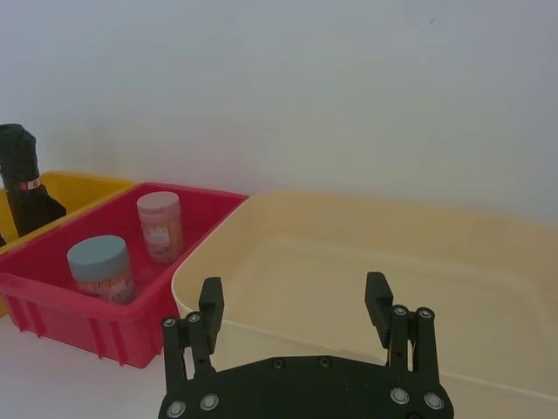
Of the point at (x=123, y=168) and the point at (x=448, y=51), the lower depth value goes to the point at (x=448, y=51).
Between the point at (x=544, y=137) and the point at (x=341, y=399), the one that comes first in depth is the point at (x=341, y=399).
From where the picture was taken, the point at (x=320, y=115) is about 40.6 centimetres away.
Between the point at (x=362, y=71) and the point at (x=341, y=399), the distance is 34.3 centimetres.
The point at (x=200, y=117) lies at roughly 46.2 centimetres from the camera.
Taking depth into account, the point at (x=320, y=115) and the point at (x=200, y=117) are 16.6 centimetres apart.
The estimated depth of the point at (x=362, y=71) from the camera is 36.7 centimetres.
